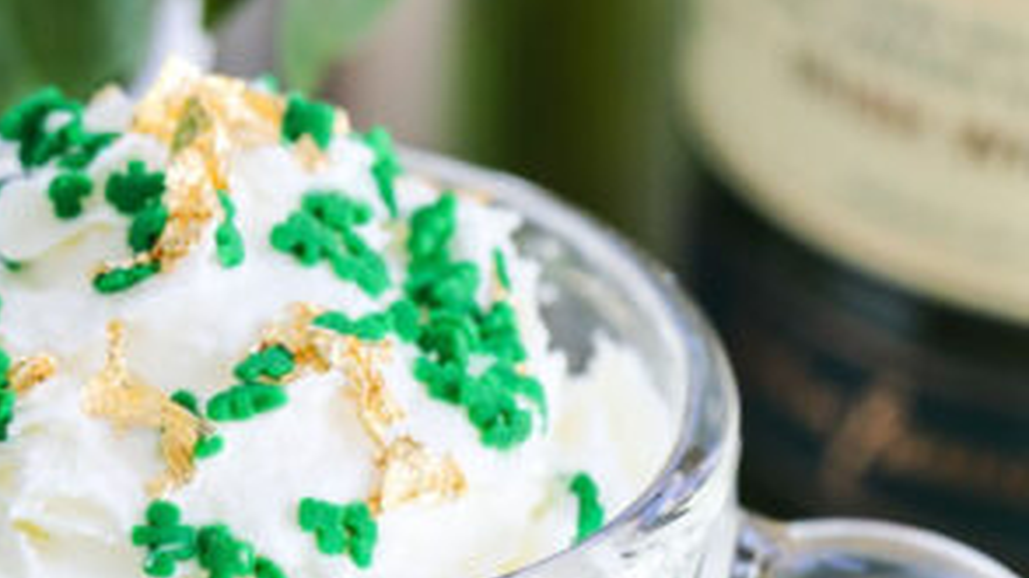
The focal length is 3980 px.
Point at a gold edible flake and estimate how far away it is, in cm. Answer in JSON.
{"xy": [145, 411], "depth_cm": 31.1}
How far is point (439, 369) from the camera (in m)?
0.319
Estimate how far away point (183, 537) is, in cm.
30.4
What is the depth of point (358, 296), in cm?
32.4
